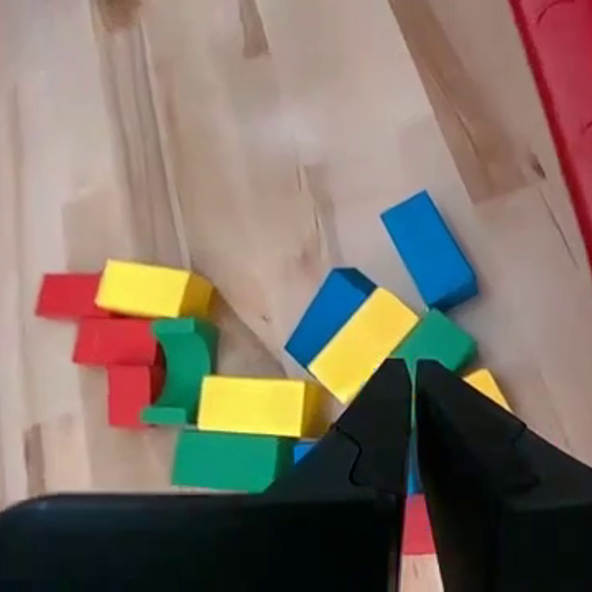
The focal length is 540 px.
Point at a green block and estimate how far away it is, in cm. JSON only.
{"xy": [188, 336], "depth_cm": 32.4}
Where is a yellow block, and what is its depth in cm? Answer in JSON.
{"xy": [382, 321], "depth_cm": 28.2}
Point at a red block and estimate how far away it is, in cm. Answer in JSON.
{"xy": [115, 339], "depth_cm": 34.0}
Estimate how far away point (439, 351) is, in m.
0.271
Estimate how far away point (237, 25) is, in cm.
40.7
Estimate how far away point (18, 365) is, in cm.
37.1
